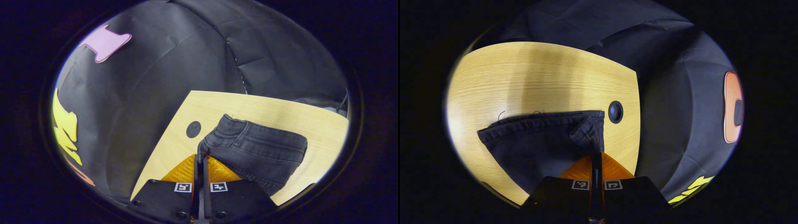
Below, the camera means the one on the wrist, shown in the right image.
Of the two, the point at (577,183) and the point at (610,125), the one nearest the camera is the point at (577,183).
A straight line from the point at (611,84) to the point at (617,136) would be 15.6 cm long.
As far as I can tell, the point at (611,84) is 23.7 cm from the camera.
From the viewpoint of this photo, the point at (598,78) is 20.8 cm away.
From the camera's viewpoint, the farther of the point at (525,115) and the point at (617,136) is the point at (617,136).
In camera coordinates, the point at (611,78) has a depth of 23.6 cm.
